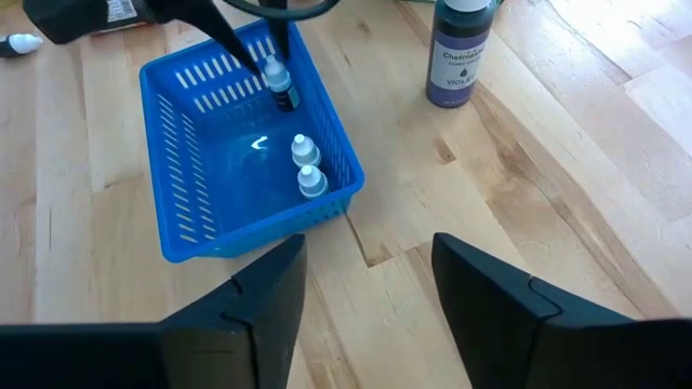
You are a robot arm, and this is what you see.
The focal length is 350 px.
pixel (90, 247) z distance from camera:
10 in.
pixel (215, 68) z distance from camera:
10 in.
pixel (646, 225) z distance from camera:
8 in.
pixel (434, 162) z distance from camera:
10 in.
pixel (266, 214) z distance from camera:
10 in.
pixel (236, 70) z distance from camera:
10 in.
